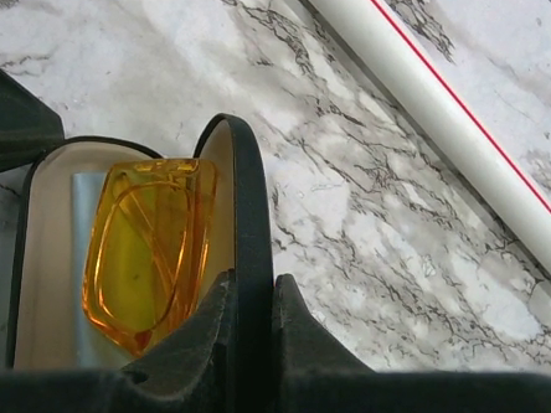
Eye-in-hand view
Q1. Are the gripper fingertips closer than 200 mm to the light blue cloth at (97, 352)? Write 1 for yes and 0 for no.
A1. 1

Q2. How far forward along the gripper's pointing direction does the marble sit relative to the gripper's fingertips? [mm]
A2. 116 mm

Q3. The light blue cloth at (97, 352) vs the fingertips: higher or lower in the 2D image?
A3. Lower

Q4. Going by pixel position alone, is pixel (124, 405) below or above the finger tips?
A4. Below

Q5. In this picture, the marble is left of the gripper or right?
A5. Left

